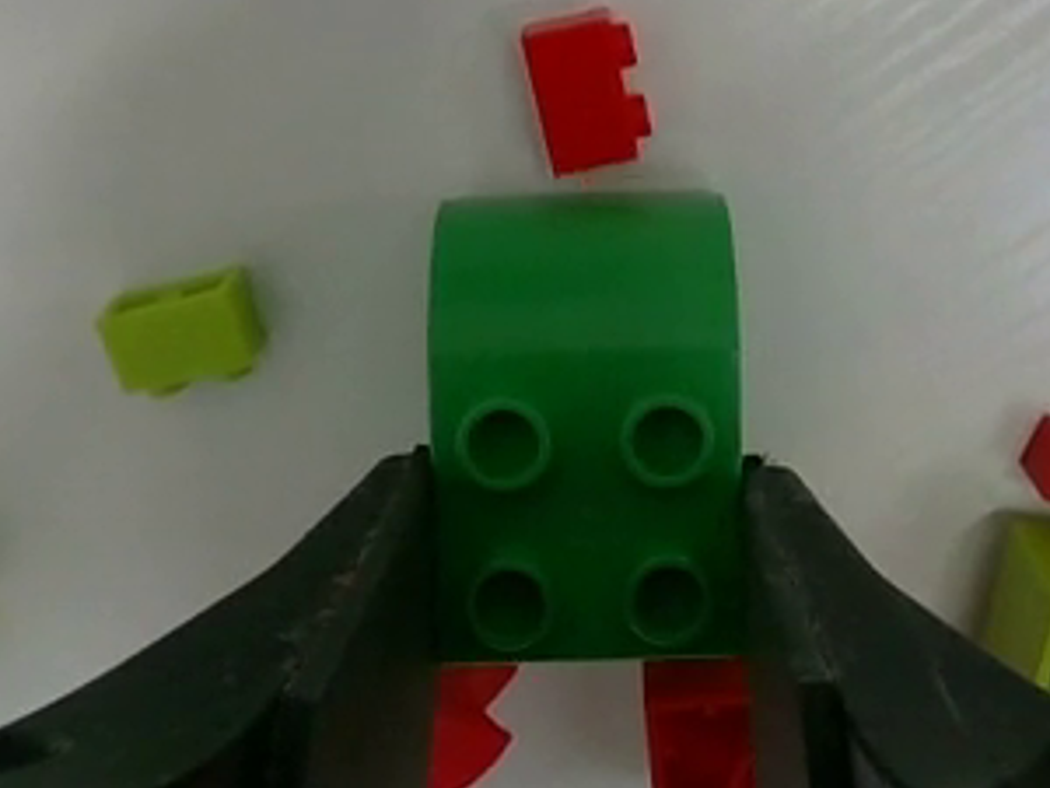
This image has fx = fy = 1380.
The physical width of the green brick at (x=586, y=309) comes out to 0.031 metres.
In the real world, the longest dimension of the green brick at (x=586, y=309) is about 0.049 metres.
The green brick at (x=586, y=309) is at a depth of 0.141 metres.
